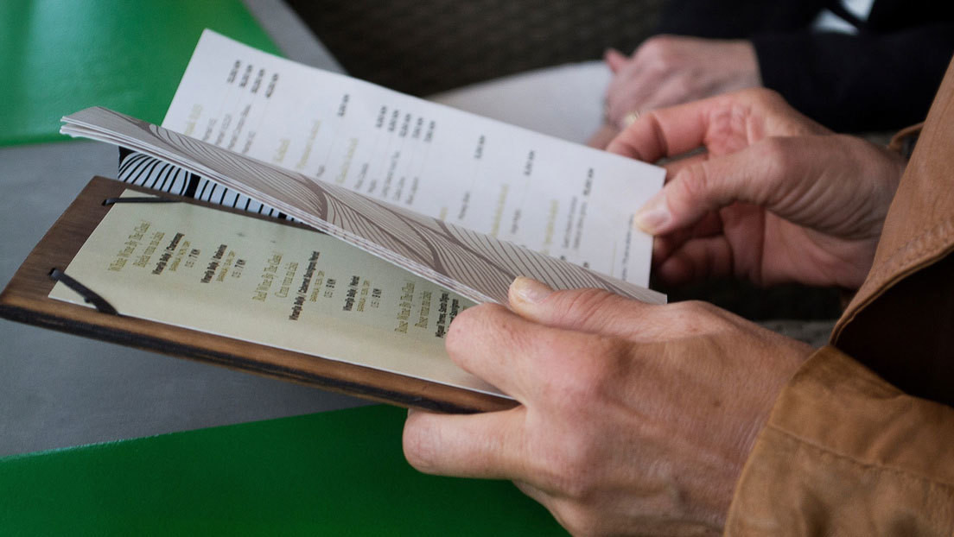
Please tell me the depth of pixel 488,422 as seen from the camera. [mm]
402
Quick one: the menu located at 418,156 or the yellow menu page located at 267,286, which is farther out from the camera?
menu
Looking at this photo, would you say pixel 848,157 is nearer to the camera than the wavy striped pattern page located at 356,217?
no
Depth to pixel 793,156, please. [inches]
21.6
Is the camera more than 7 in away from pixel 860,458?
yes
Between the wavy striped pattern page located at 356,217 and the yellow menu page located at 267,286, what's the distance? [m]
0.043
